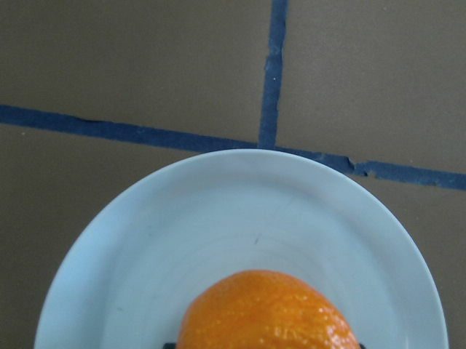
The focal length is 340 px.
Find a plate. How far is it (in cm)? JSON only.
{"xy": [145, 233], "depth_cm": 16.5}
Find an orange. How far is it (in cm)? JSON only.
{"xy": [269, 313], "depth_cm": 12.9}
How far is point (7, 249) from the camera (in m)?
0.164
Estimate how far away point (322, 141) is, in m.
0.188
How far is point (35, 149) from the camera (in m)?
0.171
